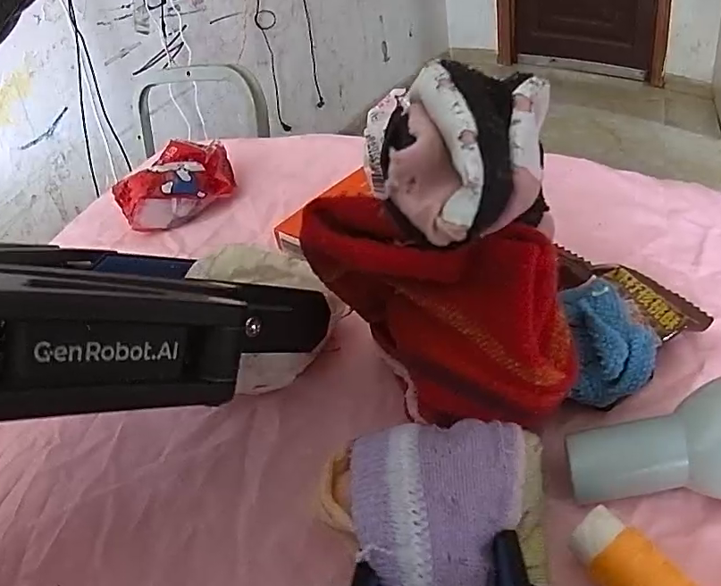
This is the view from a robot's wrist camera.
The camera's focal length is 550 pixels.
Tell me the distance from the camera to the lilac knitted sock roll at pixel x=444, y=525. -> around 9.5 cm
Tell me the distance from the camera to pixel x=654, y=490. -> around 11.6 cm
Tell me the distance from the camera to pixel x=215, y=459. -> around 15.4 cm
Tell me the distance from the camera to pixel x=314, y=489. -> around 14.0 cm
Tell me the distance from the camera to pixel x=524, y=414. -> around 12.3 cm
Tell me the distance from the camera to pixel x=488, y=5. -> around 263.2 cm
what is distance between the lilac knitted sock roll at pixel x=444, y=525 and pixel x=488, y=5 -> around 307.8 cm
